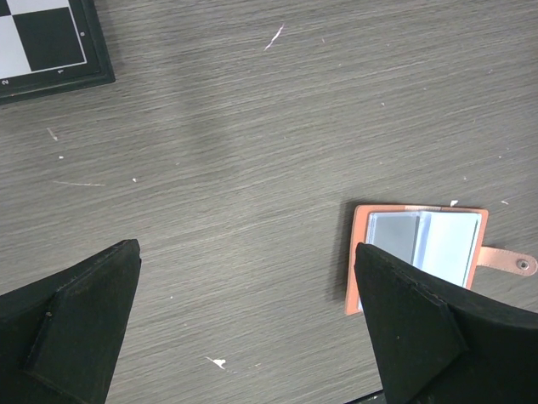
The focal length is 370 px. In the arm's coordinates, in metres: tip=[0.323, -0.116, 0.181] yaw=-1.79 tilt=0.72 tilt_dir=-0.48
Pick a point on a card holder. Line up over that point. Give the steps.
Card holder: at (431, 236)
Where the gripper would land: (202, 187)
Gap right in the picture ≈ 0.224 m
Gap up in the picture ≈ -0.054 m
Picture right, in the arm's axes = (cos(yaw), sin(yaw)) = (cos(-1.79), sin(-1.79)) = (-0.217, -0.976)
Picture up, in the arm's axes = (-sin(yaw), cos(yaw)) = (0.976, -0.217)
Move = gap right × picture right + gap up × picture up = 0.224 × (-0.217, -0.976) + (-0.054) × (0.976, -0.217) = (-0.101, -0.207) m
Target = tip + move = (0.323, -0.116) + (-0.101, -0.207) = (0.222, -0.323) m
Length of the move = √((-0.101)² + (-0.207)²) = 0.230 m
Already lined up (within 0.02 m)? 0.230 ≥ 0.02, so no
